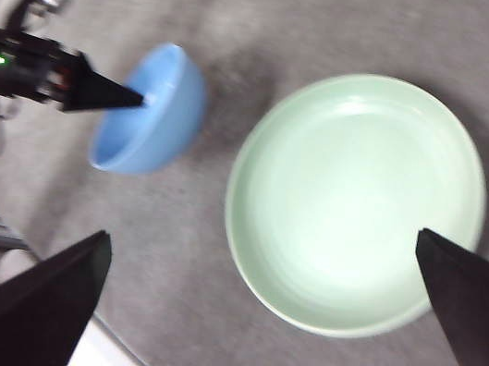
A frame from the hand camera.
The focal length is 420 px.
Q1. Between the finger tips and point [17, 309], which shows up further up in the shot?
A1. The finger tips

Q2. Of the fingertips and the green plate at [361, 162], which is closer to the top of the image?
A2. The green plate at [361, 162]

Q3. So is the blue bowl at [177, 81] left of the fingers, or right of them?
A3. Left

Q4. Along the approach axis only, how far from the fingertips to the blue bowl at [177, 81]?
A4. 9.6 inches

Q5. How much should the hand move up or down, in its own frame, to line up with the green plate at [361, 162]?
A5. 2.5 inches down

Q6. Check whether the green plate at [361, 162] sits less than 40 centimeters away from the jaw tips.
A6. Yes

